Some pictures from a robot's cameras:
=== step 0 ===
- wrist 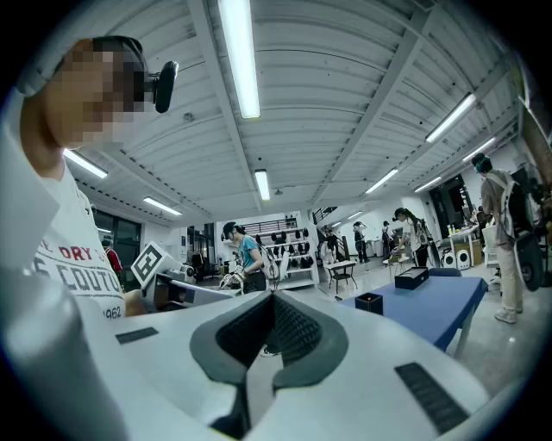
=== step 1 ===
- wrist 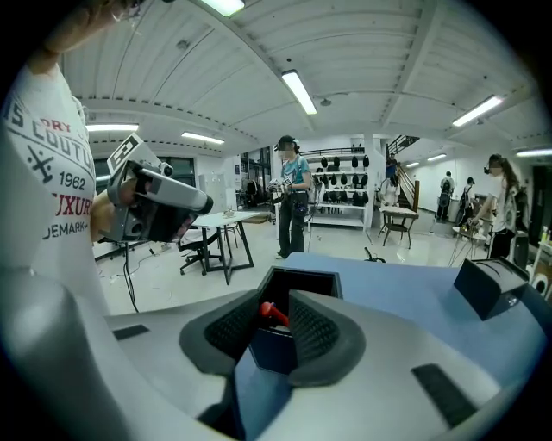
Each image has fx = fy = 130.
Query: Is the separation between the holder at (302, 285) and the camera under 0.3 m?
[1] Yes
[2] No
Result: 1
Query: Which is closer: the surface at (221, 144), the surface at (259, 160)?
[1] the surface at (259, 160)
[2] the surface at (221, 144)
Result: 2
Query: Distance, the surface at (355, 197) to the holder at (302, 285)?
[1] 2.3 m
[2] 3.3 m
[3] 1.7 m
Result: 2
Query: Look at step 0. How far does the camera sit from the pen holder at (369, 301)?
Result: 0.4 m
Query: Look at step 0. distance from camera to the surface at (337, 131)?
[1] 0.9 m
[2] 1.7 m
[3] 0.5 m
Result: 2
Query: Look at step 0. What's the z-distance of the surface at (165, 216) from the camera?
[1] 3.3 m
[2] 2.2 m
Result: 1
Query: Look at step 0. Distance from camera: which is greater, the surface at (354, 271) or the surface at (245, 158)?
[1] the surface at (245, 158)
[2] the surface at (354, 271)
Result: 2
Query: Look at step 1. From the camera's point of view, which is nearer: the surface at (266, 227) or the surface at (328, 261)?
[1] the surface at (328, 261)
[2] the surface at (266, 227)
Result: 1
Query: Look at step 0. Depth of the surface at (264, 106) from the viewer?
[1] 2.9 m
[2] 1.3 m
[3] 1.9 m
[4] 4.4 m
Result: 2
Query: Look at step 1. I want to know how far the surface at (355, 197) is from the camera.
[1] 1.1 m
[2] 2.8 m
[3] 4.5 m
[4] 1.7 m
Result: 2
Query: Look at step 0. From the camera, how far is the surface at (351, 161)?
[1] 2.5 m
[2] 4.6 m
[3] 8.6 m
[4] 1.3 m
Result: 1
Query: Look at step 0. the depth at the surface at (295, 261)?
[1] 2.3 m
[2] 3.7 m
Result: 2
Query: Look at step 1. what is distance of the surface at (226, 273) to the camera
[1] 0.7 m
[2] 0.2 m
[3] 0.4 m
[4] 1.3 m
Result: 4
